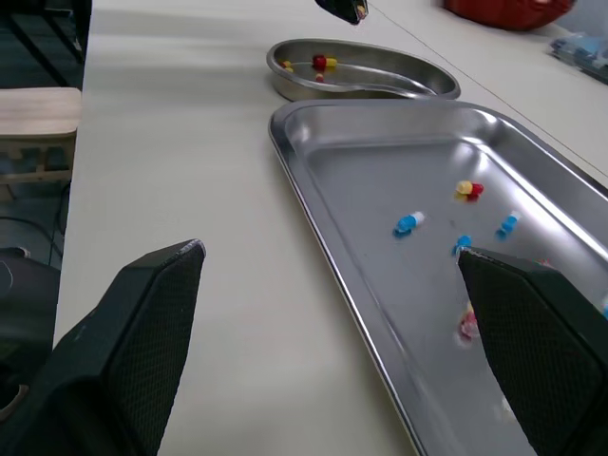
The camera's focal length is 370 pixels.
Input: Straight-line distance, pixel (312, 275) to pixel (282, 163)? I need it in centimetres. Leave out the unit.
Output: 6.9
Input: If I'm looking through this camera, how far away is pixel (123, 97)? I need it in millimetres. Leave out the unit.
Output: 290
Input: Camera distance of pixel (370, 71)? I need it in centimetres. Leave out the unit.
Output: 38.7
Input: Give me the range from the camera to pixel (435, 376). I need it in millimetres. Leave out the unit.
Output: 163
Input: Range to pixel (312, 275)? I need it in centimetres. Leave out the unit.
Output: 19.2
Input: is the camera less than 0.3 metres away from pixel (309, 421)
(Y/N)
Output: Y
